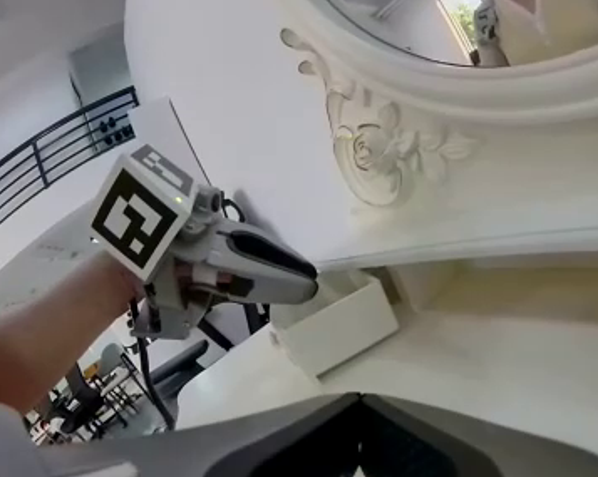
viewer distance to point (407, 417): 7.0 cm
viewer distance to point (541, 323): 13.2 cm
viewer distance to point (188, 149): 148.5 cm
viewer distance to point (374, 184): 35.0 cm
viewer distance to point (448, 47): 20.1 cm
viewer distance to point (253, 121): 64.2 cm
